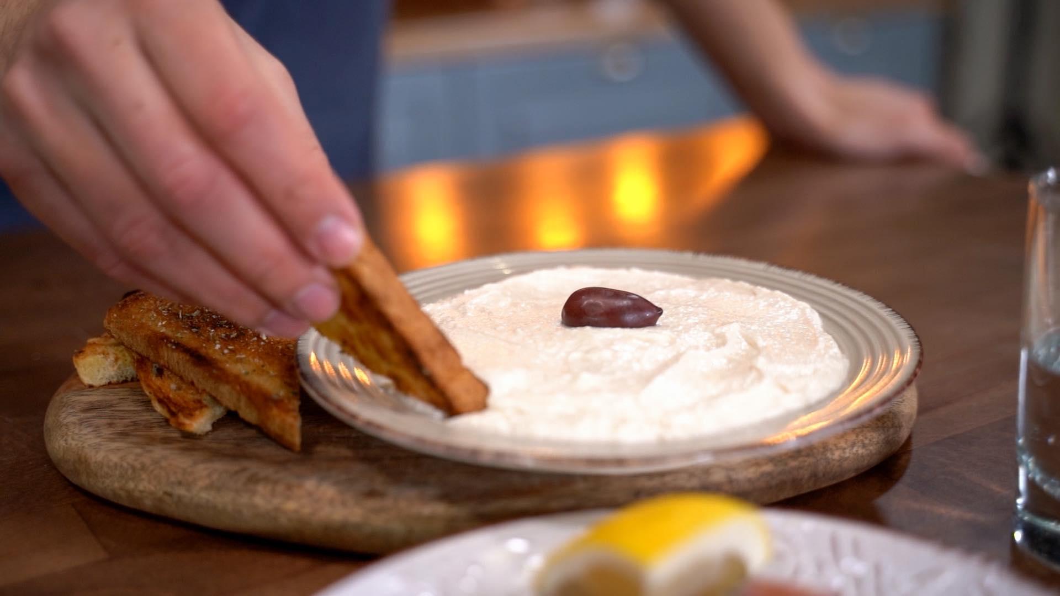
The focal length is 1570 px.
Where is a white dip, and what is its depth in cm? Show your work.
Pixel: (637, 366)
Edges: (456, 347), (847, 363)
Span in pixels = √((847 − 456)² + (363 − 347)²) = 391 px
Actual span ≈ 12.6 cm
Depth = focal length × actual span / span in pixels = 1570 × 12.6 / 391 = 50.6 cm
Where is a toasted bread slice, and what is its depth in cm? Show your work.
Pixel: (215, 360)
Edges: (118, 302), (300, 417)
Span in pixels = √((300 − 118)² + (417 − 302)²) = 215 px
Actual span ≈ 7.3 cm
Depth = focal length × actual span / span in pixels = 1570 × 7.3 / 215 = 53.3 cm
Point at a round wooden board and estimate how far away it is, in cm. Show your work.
Pixel: (382, 473)
Edges: (57, 467), (897, 447)
Span in pixels = √((897 − 57)² + (467 − 447)²) = 840 px
Actual span ≈ 26.1 cm
Depth = focal length × actual span / span in pixels = 1570 × 26.1 / 840 = 48.8 cm
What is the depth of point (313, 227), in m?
0.458
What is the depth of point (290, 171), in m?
0.456
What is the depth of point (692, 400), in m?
0.477
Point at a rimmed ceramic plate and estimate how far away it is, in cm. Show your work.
Pixel: (429, 432)
Edges: (306, 389), (917, 355)
Span in pixels = √((917 − 306)² + (389 − 355)²) = 612 px
Actual span ≈ 19.3 cm
Depth = focal length × actual span / span in pixels = 1570 × 19.3 / 612 = 49.5 cm
